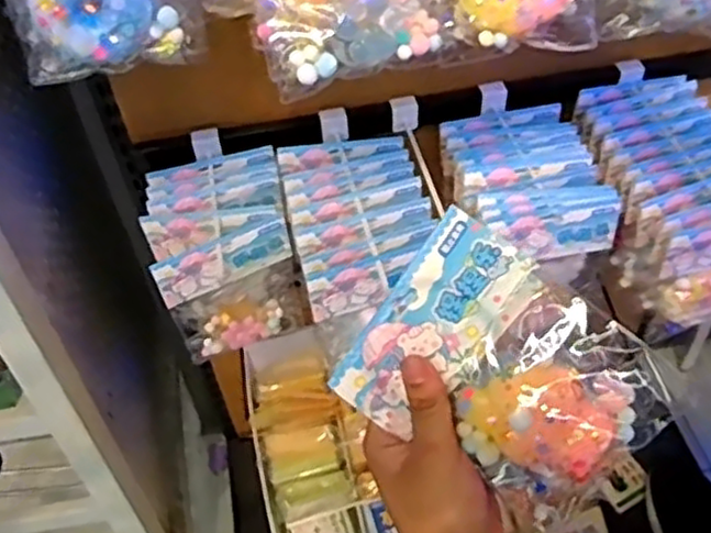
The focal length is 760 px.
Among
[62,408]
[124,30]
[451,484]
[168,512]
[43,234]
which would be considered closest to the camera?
[451,484]

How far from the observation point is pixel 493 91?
0.788 meters

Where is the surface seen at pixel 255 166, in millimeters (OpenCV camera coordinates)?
(-98, -98, 754)

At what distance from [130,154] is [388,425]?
0.452 metres

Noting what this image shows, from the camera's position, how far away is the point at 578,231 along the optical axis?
70.3 cm

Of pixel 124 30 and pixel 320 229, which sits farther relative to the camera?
pixel 320 229

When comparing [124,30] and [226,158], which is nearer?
[124,30]

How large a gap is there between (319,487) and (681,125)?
602 mm

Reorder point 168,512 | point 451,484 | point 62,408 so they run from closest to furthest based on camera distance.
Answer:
point 451,484, point 62,408, point 168,512

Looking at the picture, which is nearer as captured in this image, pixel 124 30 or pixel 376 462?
pixel 376 462

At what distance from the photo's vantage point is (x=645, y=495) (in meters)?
1.054

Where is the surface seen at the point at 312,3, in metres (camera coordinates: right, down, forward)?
(-0.026, -0.161, 0.472)

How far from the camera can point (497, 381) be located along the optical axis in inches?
16.87

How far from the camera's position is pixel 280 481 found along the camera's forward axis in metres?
0.973

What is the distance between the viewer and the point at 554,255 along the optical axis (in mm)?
731

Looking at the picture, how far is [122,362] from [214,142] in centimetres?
36.4

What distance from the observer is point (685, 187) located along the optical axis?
2.329ft

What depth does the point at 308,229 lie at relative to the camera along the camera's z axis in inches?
27.31

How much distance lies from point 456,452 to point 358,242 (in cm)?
27.8

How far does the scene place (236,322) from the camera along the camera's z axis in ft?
2.487

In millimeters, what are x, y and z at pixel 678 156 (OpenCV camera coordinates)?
(310, -105, 728)

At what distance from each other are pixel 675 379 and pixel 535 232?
2.526ft

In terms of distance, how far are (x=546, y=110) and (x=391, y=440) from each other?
459 mm
